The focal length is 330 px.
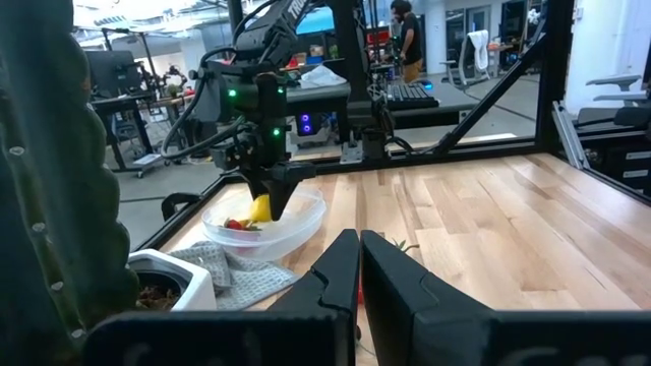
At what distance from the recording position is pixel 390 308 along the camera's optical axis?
2.75 inches

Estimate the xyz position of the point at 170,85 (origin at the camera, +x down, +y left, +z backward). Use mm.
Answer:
(-1286, 2015, -4173)

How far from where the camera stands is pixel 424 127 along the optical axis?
1.101 metres

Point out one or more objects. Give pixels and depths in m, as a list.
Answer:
- cactus [46,174]: 0.136 m

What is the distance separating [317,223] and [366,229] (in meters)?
0.080

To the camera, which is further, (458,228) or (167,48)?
(167,48)

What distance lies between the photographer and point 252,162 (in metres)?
0.440

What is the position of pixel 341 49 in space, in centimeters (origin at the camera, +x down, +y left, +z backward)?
(-27.4, -2.6, -65.5)

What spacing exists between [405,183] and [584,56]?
3207 millimetres

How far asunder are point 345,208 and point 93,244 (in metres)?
0.451

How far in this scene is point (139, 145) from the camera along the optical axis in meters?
4.154

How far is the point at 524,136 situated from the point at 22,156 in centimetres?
89.1

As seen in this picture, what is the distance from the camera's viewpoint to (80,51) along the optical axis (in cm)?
14.5

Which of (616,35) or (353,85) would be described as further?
(616,35)

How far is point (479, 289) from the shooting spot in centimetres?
35.2

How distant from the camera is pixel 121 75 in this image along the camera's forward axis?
3698 mm

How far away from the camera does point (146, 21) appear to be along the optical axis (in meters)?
4.051

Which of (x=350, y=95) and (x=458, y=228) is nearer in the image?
(x=458, y=228)
